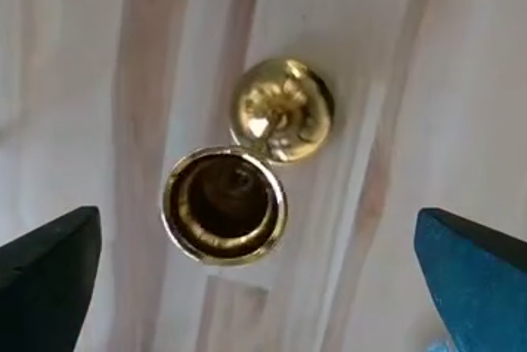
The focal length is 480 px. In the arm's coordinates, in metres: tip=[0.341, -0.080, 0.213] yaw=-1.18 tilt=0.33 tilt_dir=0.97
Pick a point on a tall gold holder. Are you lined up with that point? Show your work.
Tall gold holder: pixel (223, 204)
Where the gripper would land: (266, 221)
Error right in the image ≈ -0.012 m
Error up in the image ≈ 0.004 m
Image right, in the arm's axes = (cos(yaw), sin(yaw)) = (cos(-1.18), sin(-1.18)) = (0.381, -0.925)
Image up, in the arm's axes = (-sin(yaw), cos(yaw)) = (0.925, 0.381)
Move = error right · image right + error up · image up = -0.012 · (0.381, -0.925) + 0.004 · (0.925, 0.381) = (-0.001, 0.013) m
Target = tip + move = (0.341, -0.080) + (-0.001, 0.013) = (0.340, -0.067) m
Distance to move = √((-0.001)² + 0.013²) = 0.013 m
Lined up (within 0.02 m)? 0.013 < 0.02, so yes
